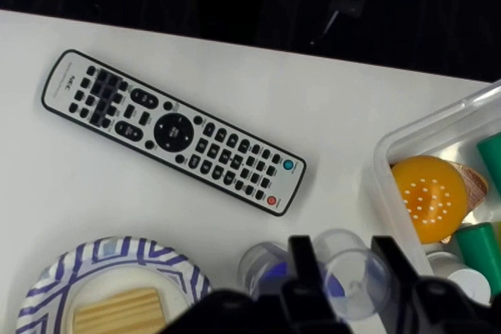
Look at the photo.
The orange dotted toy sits 37.7 cm from the camera.
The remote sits 36.6 cm from the camera.
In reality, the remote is 4.9 cm wide.
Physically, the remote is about 20.8 cm in length.
